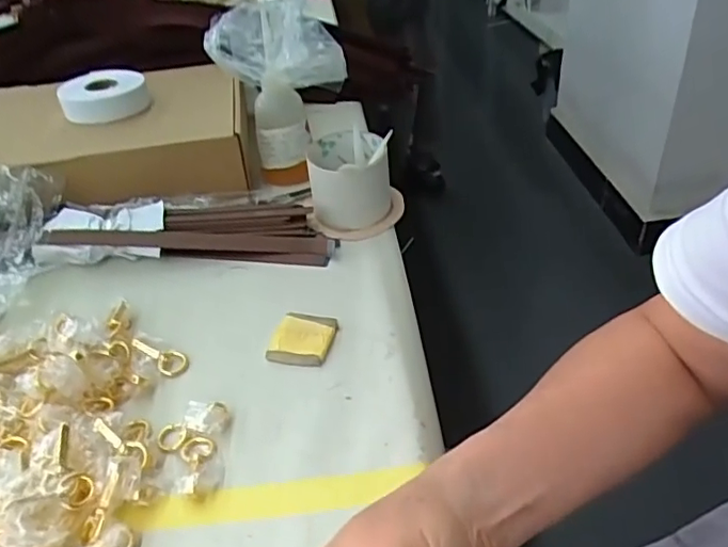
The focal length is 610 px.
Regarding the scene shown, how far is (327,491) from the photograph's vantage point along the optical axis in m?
0.385

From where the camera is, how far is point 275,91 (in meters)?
0.651

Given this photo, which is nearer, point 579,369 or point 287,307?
point 579,369

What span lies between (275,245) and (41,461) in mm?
275

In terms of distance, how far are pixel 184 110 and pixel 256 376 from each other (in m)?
0.501

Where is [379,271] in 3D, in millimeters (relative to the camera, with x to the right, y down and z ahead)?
(14, -2, 569)

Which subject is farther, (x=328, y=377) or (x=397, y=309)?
(x=397, y=309)

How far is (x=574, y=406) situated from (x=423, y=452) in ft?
0.355

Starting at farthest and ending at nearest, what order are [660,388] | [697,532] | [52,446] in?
1. [52,446]
2. [660,388]
3. [697,532]

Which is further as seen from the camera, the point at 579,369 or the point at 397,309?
the point at 397,309

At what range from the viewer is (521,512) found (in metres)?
0.300

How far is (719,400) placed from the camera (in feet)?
1.235

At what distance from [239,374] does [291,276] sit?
12.8 centimetres

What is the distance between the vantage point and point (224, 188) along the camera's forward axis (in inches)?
25.69

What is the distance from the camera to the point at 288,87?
0.649 meters

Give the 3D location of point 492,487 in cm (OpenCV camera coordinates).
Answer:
(6.2, 10.4, 29.6)

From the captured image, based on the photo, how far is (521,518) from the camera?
11.85 inches

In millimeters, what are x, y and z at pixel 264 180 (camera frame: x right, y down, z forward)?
(-114, -106, 697)

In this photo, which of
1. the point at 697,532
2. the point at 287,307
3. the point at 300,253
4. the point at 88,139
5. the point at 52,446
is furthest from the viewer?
the point at 88,139

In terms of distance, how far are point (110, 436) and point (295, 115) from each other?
406 millimetres

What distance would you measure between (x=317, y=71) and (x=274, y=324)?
0.264 m

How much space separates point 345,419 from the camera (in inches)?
16.97

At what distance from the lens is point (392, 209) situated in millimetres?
643
